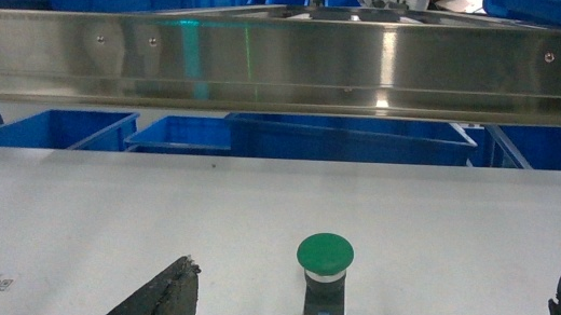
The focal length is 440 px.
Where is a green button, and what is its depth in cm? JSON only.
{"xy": [324, 254], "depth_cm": 29.0}
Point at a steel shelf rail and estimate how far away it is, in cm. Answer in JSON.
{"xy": [487, 72], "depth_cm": 44.2}
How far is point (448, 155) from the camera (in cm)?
82.5
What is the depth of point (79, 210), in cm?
44.1
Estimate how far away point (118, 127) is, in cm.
134.0
